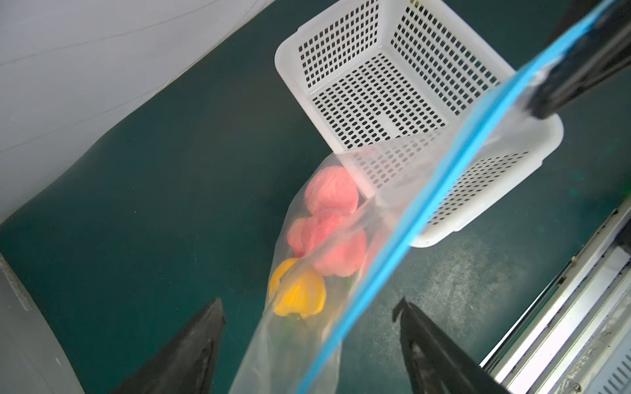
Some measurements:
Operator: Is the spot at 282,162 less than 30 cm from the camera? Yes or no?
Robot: no
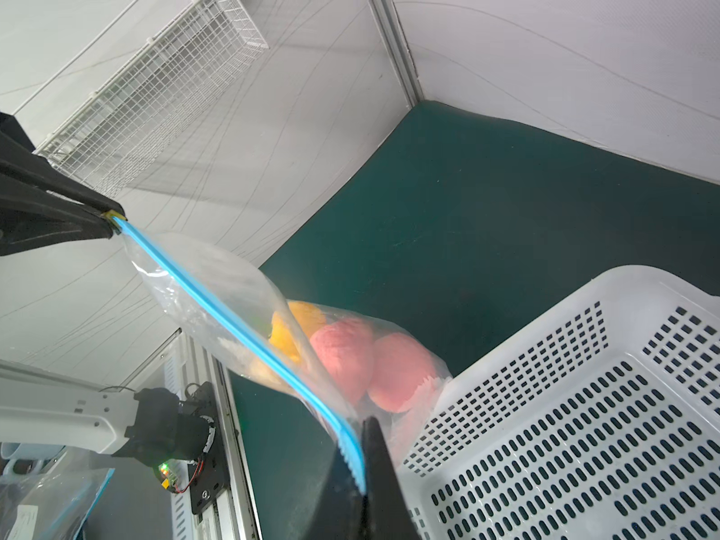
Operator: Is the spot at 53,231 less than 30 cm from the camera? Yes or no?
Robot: yes
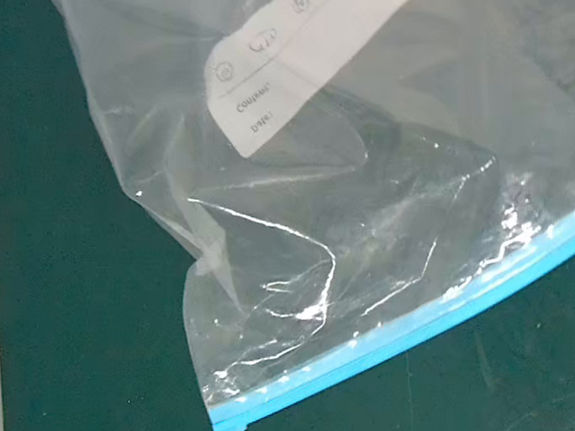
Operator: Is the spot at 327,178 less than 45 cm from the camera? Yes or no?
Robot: yes
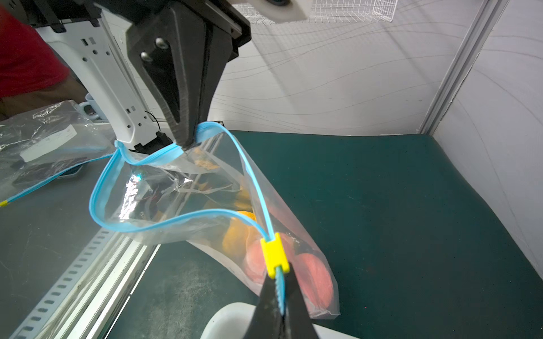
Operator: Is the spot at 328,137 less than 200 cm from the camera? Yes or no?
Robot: yes
